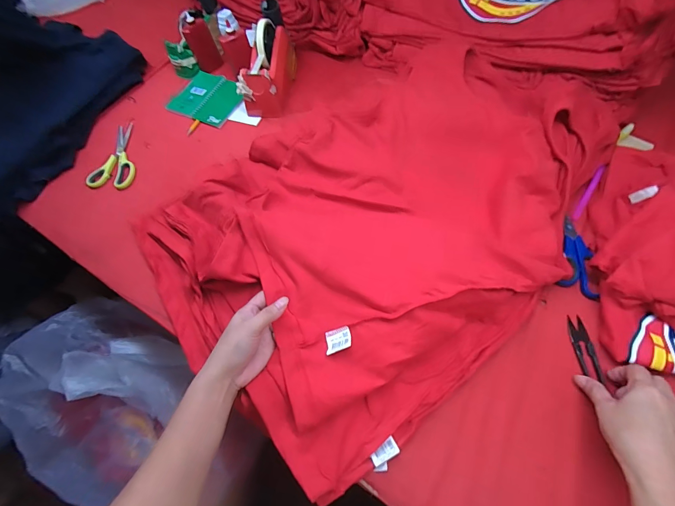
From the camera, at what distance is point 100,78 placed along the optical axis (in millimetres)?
742

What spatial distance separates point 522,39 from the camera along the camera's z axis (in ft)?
1.880

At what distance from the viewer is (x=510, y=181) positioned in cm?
47.6

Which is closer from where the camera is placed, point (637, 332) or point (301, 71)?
point (637, 332)

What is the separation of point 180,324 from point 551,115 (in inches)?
24.62

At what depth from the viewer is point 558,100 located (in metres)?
0.473

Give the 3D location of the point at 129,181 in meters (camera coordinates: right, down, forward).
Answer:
(-0.414, -0.142, 0.643)

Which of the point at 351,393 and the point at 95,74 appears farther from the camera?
the point at 95,74

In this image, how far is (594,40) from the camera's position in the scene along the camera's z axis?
512 mm

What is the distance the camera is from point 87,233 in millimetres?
573

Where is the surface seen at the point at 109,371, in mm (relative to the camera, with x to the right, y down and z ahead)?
(-445, 231, 631)

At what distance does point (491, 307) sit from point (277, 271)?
0.923 ft

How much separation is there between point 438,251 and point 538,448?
0.255m

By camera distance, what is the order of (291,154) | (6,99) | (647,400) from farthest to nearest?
1. (6,99)
2. (291,154)
3. (647,400)

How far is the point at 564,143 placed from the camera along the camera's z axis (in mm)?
479

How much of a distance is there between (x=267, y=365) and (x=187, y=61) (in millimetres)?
737

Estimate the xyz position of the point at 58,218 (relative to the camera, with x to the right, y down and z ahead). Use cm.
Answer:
(-49.9, -6.2, 57.9)

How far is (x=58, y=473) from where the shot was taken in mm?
667

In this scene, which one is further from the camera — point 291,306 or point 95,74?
point 95,74

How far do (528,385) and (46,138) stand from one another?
94.3 centimetres

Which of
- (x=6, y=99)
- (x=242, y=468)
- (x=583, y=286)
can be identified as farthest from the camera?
(x=6, y=99)

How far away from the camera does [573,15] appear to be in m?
0.522

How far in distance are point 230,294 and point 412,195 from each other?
31.8 centimetres
